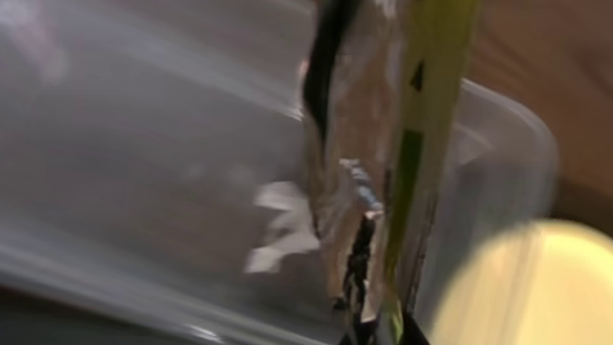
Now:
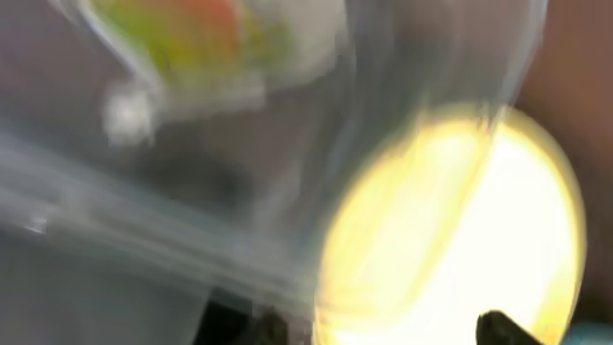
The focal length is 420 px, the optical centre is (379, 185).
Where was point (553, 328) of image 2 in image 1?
out of view
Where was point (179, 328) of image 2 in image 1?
out of view
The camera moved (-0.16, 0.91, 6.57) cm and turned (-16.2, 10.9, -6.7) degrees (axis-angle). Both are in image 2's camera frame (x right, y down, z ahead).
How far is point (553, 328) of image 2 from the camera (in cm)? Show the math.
Same point in image 1: out of view, so can't triangulate
Depth by eye ≈ 27.0 cm
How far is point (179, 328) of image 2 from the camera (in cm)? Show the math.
Same point in image 1: out of view, so can't triangulate
Depth by eye ≈ 18.4 cm
